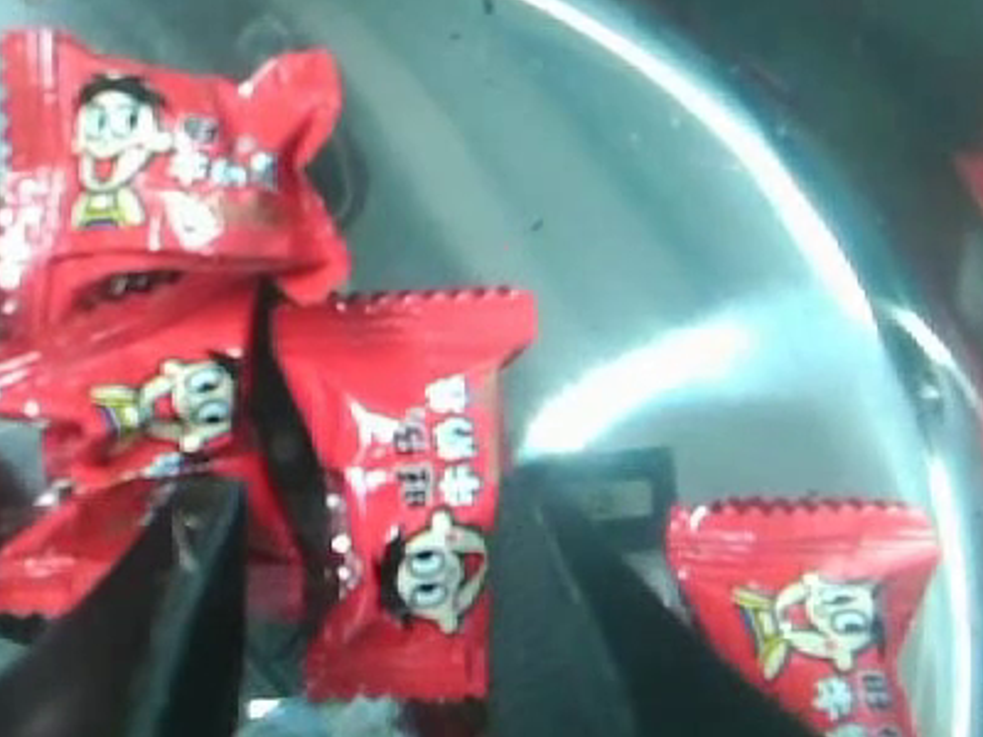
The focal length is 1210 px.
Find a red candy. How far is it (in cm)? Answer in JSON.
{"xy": [389, 374], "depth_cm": 12.6}
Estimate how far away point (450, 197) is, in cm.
13.6
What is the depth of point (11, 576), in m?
0.121
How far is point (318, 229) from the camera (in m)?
0.124
